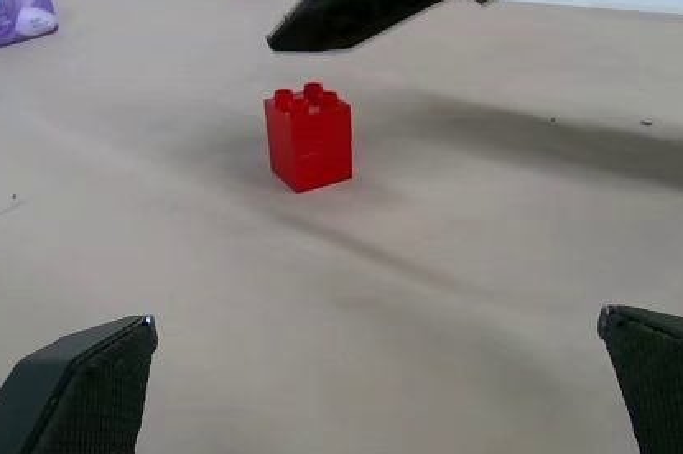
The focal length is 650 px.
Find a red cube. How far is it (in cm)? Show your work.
Pixel: (308, 137)
Edges: (304, 85), (316, 188)
Size in the image = √((316 - 304)² + (188 - 85)²) = 104 px
Real size ≈ 4.7 cm
Distance = focal length × real size / size in the image = 650 × 4.7 / 104 = 29.4 cm
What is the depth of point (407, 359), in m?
0.205
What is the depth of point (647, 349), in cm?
9.0
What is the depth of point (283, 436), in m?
0.179
